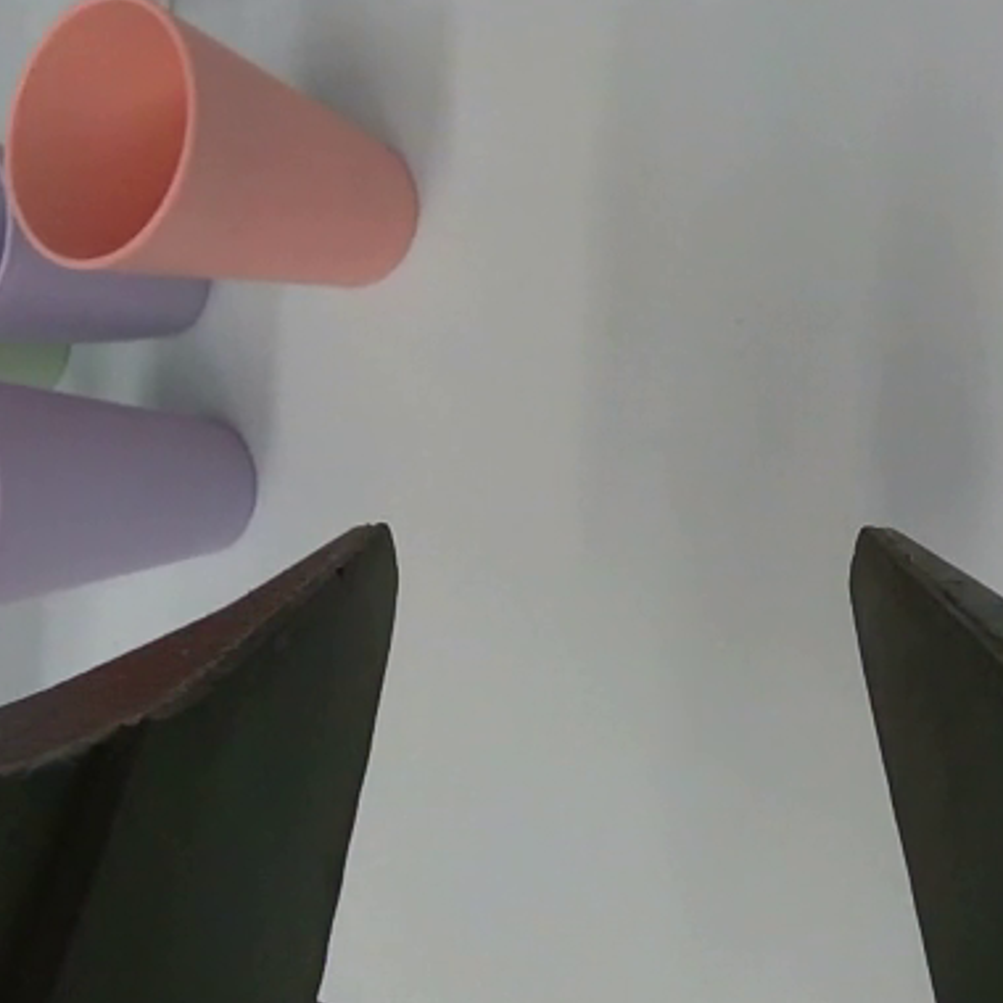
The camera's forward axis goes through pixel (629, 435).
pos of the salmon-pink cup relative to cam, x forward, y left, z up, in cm [35.0, 17.2, 12.2]
